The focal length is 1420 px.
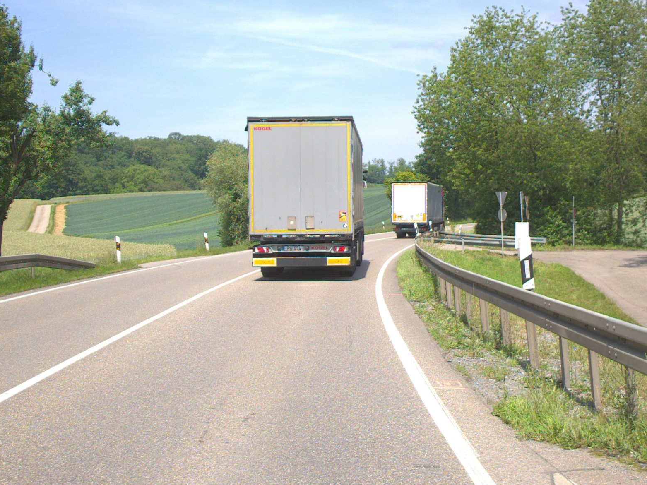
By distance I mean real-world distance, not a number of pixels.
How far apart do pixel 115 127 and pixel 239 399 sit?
52.3 m

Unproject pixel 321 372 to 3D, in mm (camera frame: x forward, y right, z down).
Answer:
(14120, -27, 1281)

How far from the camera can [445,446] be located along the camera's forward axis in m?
9.68

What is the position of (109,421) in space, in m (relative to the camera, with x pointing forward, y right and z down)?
(10.81, -1.63, 1.36)

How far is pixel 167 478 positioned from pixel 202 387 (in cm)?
443

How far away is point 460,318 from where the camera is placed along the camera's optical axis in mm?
22054

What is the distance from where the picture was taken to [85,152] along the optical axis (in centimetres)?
6222

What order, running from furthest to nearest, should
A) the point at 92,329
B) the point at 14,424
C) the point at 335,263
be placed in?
the point at 335,263 → the point at 92,329 → the point at 14,424

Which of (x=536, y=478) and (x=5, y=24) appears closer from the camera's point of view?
(x=536, y=478)

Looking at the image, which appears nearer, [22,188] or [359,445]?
[359,445]

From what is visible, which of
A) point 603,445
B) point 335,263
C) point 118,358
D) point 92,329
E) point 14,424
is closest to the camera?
point 603,445

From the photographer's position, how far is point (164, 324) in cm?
2056

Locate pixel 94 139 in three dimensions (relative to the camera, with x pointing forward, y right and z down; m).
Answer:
(62.37, -10.07, -4.52)

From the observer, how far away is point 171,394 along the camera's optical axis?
12.4 meters

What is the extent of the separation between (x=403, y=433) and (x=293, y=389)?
2.75 metres

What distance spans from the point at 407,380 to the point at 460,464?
15.5 feet

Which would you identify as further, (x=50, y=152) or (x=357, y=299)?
(x=50, y=152)

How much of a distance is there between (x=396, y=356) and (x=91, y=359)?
3375 millimetres

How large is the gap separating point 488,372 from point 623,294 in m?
41.1

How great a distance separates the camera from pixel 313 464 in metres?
8.90

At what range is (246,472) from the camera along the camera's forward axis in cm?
855

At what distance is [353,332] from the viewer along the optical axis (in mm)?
19149

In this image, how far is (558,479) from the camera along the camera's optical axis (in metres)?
8.35
